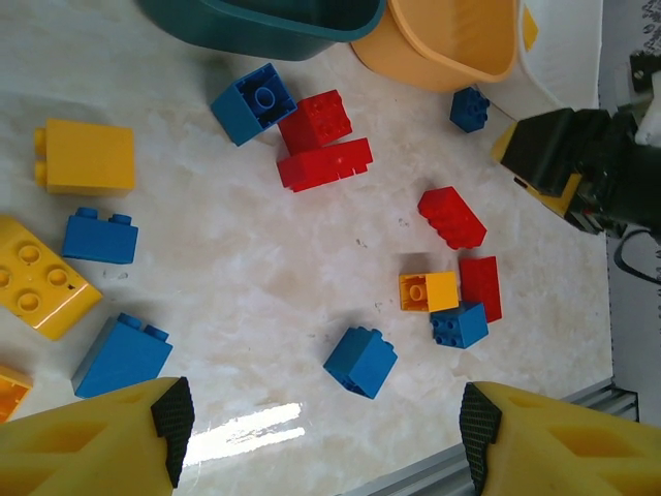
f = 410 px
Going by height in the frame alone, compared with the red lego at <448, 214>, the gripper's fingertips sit lower.
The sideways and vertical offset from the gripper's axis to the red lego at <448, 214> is 10.8cm right and 5.7cm down.
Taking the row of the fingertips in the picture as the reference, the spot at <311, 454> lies below it.
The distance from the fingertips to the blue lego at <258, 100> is 20.7cm.
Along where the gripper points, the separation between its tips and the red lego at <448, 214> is 27.0cm.
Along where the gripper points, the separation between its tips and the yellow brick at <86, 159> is 12.7cm.
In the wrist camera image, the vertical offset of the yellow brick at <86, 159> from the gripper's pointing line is 2.6cm up.
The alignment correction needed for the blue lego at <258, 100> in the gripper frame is 4.3cm left and 4.5cm up.
